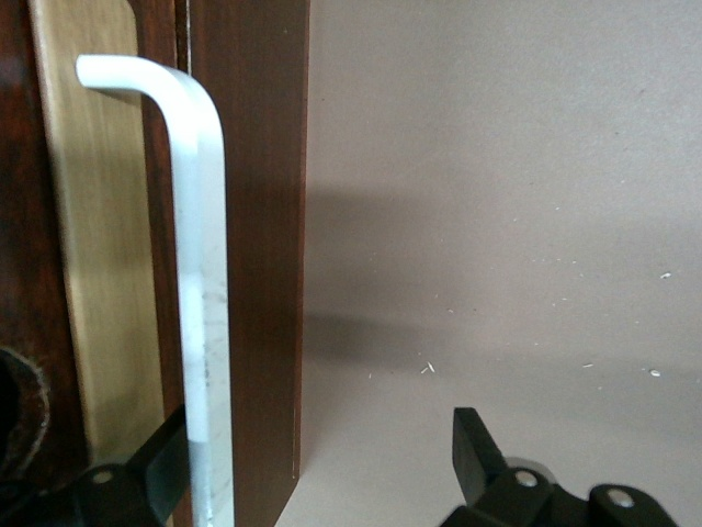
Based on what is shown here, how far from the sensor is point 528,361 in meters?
0.25

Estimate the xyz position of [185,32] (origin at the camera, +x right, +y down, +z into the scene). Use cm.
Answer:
(-5.4, -7.6, 13.5)

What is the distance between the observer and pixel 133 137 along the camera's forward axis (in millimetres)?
120

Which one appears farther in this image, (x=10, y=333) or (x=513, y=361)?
(x=513, y=361)

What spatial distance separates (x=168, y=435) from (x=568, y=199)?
213mm

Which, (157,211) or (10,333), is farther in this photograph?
(157,211)

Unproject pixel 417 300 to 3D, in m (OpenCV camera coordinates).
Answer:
(0.038, 0.020, 0.260)

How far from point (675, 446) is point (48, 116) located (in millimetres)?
319

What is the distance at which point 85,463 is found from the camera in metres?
0.12

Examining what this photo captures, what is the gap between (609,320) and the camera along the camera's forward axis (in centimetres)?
23.3

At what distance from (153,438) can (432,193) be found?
0.18 m

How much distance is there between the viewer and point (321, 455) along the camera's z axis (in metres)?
0.31

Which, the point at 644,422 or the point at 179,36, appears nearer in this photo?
the point at 179,36

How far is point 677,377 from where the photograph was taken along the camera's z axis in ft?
0.75

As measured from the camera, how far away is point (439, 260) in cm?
25.1

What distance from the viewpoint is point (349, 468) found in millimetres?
305

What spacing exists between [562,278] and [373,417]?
15.1cm

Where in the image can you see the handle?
(202, 284)
